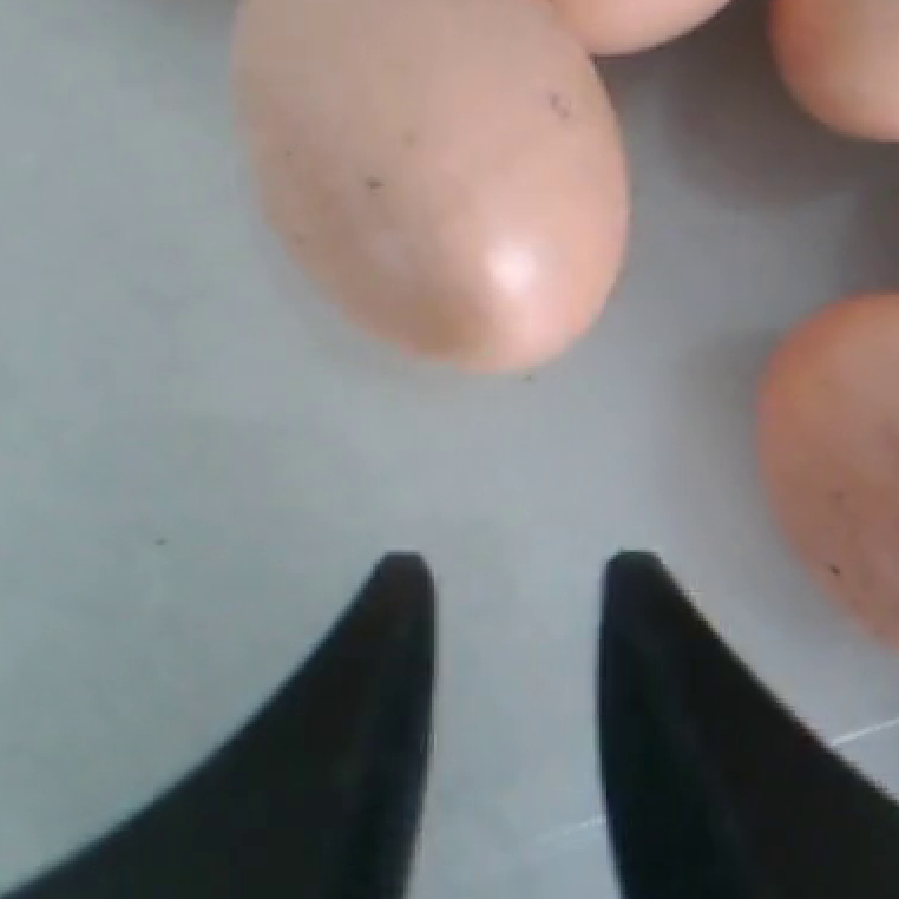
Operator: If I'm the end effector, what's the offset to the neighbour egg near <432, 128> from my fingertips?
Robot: Left 0.9 centimeters, up 4.9 centimeters and forward 1.8 centimeters.
